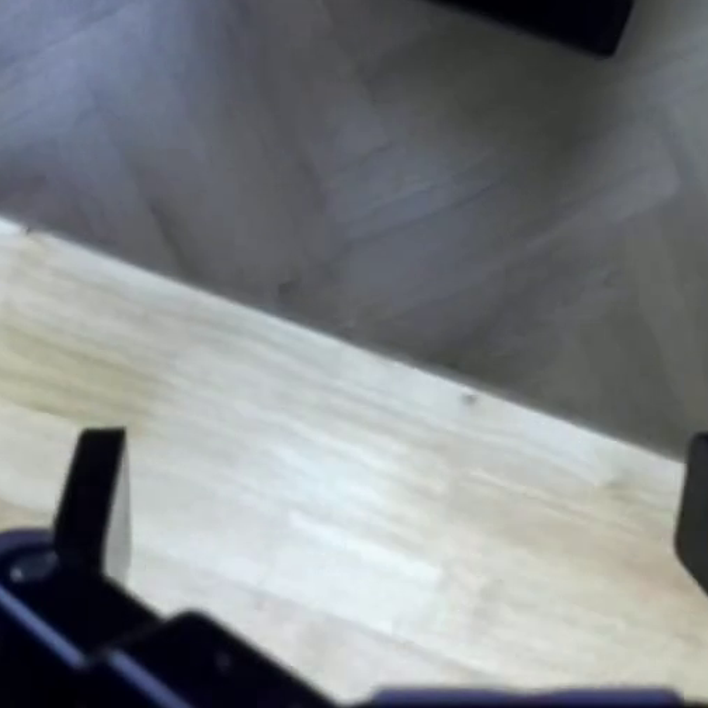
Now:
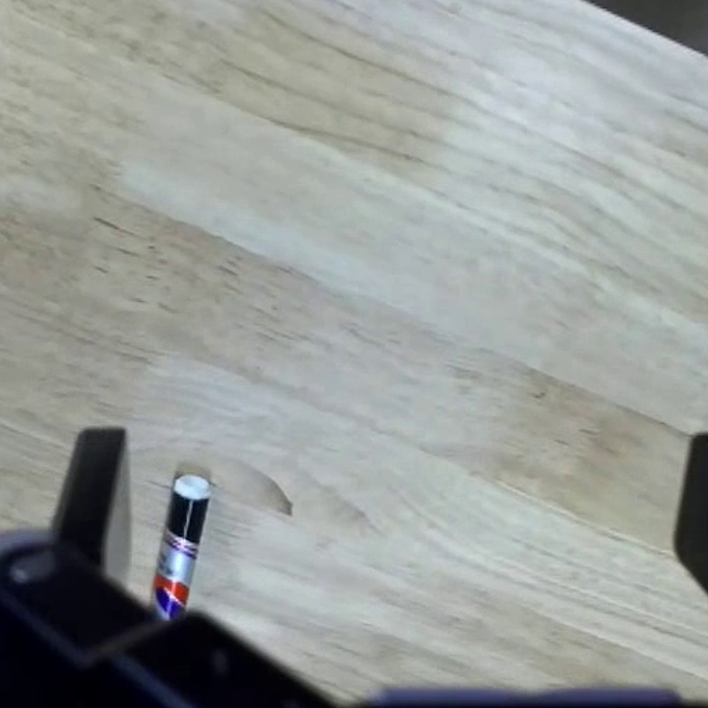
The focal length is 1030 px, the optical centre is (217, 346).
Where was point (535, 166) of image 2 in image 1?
[226, 430]
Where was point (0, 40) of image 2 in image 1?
out of view
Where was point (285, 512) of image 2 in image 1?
hidden
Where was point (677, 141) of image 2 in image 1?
[335, 407]
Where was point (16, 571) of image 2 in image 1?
on the gripper
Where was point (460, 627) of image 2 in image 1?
out of view
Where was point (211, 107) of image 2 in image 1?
out of view
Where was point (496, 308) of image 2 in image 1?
[211, 539]
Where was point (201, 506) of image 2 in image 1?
out of view
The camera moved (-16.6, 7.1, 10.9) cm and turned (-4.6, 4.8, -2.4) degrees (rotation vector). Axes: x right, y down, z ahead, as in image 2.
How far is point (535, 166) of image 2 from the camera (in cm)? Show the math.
Match in image 1: (226, 430)
Lens distortion: small
Without the rotation = (226, 430) rotated by (4.6, -4.8, 2.4) degrees = (138, 346)
Disparity in x = 138 − 535 = -397 px
Pixels from centre = 138 − 217 = -79 px
Depth = (focal length × move right − pixels from centre × move ahead) / disparity = (1030 × (-16.6) − (-79) × 10.9) / (-397) = (-17098 − (-861.1)) / (-397) = -16236.9 / (-397) = 40.9 cm
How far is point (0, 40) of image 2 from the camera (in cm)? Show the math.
Match in image 1: out of view, so can't triangulate
Estimated depth ≈ 40.0 cm
